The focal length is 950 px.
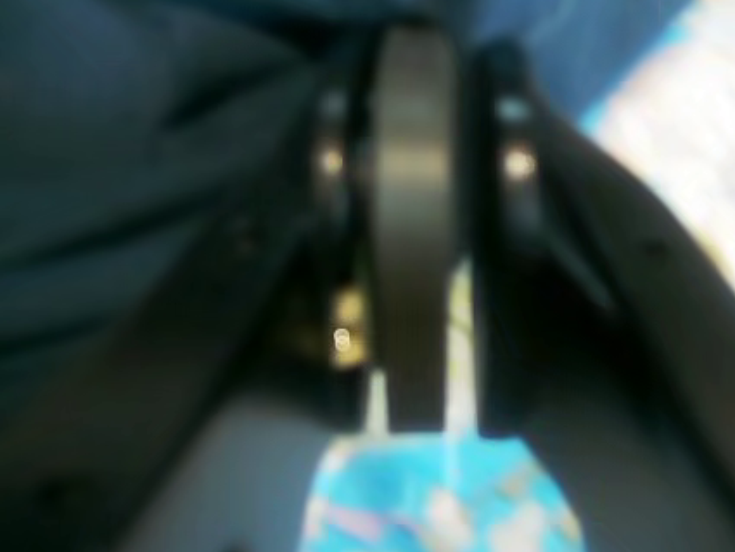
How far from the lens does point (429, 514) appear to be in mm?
235

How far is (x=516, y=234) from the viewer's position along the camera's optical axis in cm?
8.9

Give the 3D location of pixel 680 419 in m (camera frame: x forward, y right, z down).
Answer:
(0.066, 0.022, 0.010)

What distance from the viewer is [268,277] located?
8.1 cm

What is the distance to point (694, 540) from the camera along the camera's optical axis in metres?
0.07

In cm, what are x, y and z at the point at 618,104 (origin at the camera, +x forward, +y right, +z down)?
(24.2, 6.6, -4.5)

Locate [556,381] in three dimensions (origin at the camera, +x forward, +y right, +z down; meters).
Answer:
(0.092, 0.018, 0.010)

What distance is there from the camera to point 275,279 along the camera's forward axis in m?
0.08

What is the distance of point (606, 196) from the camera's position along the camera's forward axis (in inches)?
3.42

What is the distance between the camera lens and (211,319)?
3.00 inches

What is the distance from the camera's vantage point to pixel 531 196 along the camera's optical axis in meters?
0.09

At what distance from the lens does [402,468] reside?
237 mm
